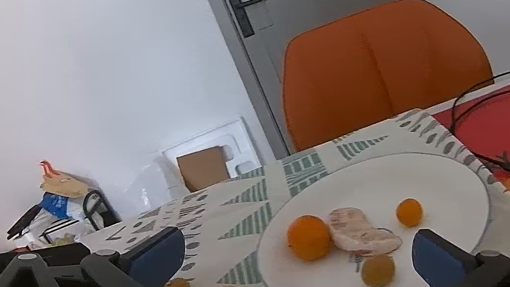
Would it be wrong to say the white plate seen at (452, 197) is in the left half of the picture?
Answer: Yes.
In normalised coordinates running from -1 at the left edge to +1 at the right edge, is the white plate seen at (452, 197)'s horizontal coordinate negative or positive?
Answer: Positive.
